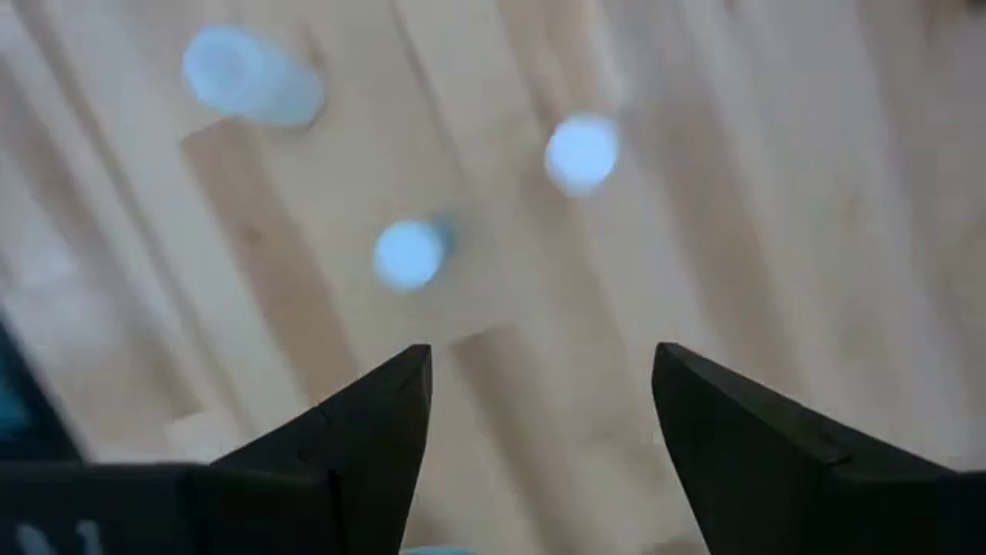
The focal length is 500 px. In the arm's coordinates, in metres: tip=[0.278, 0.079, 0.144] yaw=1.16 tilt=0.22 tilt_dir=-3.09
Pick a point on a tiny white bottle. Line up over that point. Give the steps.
Tiny white bottle: at (248, 79)
Where the gripper would land: (547, 266)
Error right in the image ≈ -0.121 m
Error up in the image ≈ 0.083 m
Image right, in the arm's axes = (cos(yaw), sin(yaw)) = (cos(1.16), sin(1.16)) = (0.399, 0.917)
Image up, in the arm's axes = (-sin(yaw), cos(yaw)) = (-0.917, 0.399)
Move = error right * image right + error up * image up = -0.121 * (0.399, 0.917) + 0.083 * (-0.917, 0.399) = (-0.124, -0.078) m
New position = tip + move = (0.278, 0.079) + (-0.124, -0.078) = (0.154, 0.001) m
Length of the move = sqrt((-0.124)^2 + (-0.078)^2) = 0.146 m
Lined up before moving (within 0.02 m)? 0.146 >= 0.02, so no
